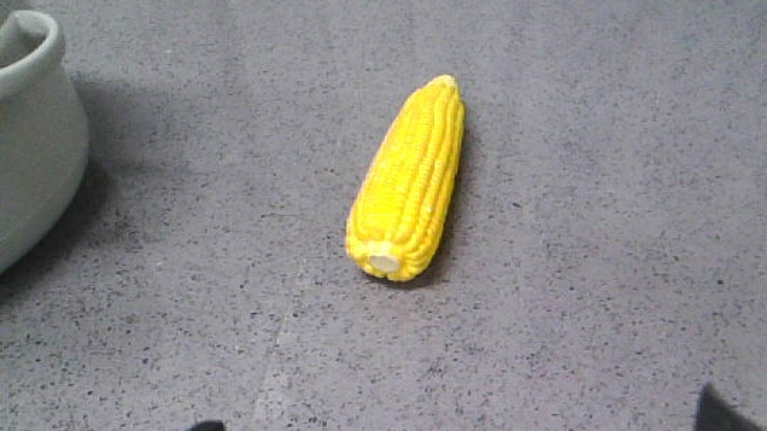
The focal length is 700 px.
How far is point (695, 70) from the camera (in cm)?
54.6
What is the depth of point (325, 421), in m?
0.329
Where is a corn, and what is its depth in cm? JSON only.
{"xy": [399, 211], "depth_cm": 36.5}
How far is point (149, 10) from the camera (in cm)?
60.2
